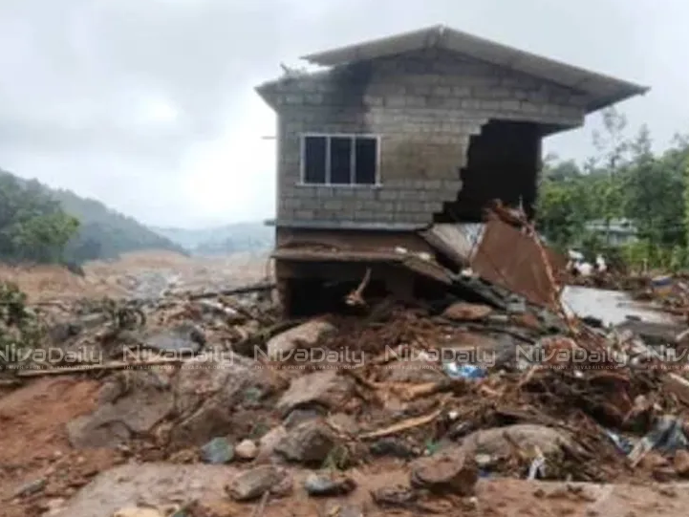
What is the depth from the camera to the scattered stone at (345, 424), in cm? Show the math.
Opposite edges: (326, 418), (360, 430)
Actual span across the line of sight ≈ 30.4 cm
Apparent span = √((360 - 326)² + (430 - 418)²) = 36 px
Focal length ≈ 660 px
Depth = focal length × actual span / apparent span = 660 × 30.4 / 36 = 557.3 cm
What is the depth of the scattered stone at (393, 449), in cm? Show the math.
Opposite edges: (368, 449), (418, 453)
Actual span across the line of sight ≈ 38.5 cm
Apparent span = √((418 - 368)² + (453 - 449)²) = 50 px
Depth = focal length × actual span / apparent span = 660 × 38.5 / 50 = 508.2 cm
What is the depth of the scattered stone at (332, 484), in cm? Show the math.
Opposite edges: (303, 484), (356, 484)
Actual span across the line of sight ≈ 33.3 cm
Apparent span = 356 - 303 = 53 px
Depth = focal length × actual span / apparent span = 660 × 33.3 / 53 = 414.7 cm
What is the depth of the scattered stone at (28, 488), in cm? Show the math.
Opposite edges: (13, 495), (47, 481)
Actual span across the line of sight ≈ 27.9 cm
Apparent span = √((47 - 13)² + (495 - 481)²) = 37 px
Depth = focal length × actual span / apparent span = 660 × 27.9 / 37 = 497.7 cm
